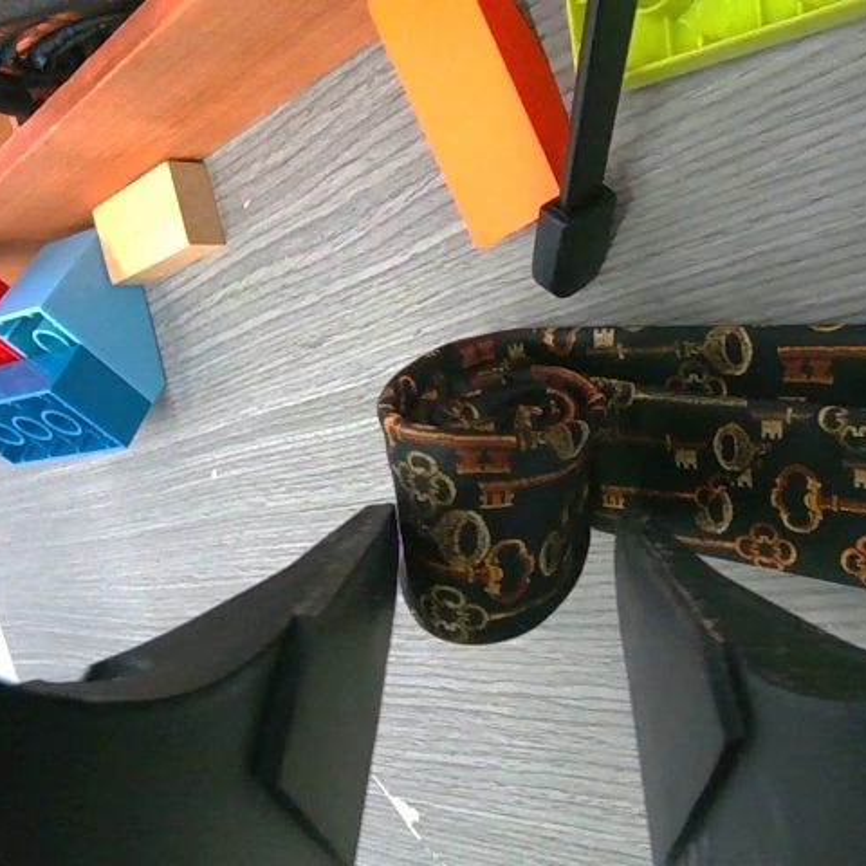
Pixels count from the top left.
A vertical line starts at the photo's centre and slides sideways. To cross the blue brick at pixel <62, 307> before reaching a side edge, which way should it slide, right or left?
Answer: left
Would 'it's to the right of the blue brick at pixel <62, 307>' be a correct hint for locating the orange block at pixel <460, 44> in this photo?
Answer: yes
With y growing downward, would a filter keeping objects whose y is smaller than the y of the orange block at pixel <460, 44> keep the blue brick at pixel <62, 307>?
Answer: no
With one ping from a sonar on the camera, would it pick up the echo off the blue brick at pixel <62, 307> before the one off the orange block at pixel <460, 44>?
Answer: no
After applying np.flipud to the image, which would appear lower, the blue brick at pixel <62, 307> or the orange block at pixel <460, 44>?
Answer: the orange block
